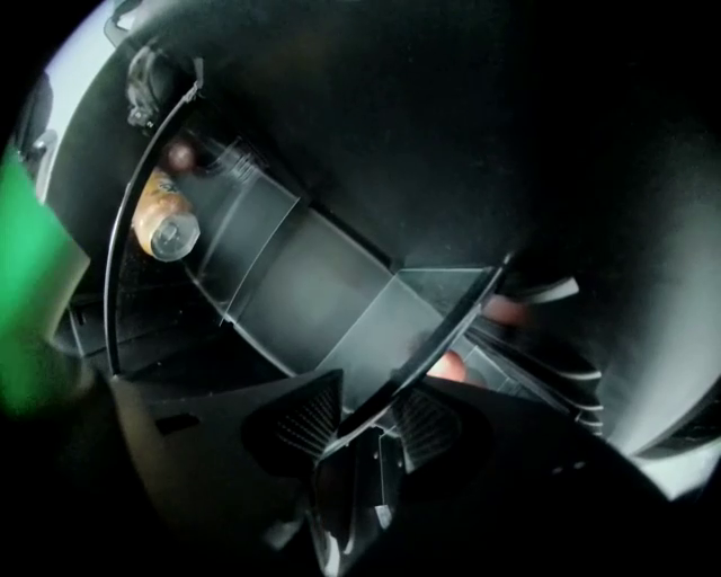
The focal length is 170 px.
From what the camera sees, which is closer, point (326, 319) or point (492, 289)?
point (492, 289)

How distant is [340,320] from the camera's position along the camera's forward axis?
0.292 metres

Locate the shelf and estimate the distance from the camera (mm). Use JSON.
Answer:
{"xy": [451, 328], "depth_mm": 75}

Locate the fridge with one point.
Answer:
(484,125)

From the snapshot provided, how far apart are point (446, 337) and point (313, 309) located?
9.86 inches

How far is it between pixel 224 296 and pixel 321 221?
0.233 meters

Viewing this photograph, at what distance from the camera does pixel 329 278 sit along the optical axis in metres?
0.284

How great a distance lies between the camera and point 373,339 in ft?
0.962

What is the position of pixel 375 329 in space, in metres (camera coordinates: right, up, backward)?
(0.017, -0.076, -0.292)

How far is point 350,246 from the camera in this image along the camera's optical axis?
280 mm

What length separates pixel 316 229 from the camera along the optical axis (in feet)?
0.902

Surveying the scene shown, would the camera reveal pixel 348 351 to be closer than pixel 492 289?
No

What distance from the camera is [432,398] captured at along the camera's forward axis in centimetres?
6.1

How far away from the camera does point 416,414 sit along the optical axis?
2.84 inches

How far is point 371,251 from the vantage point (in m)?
0.281

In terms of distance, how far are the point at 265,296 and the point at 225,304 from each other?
0.283 ft

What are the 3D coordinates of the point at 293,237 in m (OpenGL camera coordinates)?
(-0.126, 0.085, -0.274)

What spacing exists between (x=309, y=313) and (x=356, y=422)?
231mm
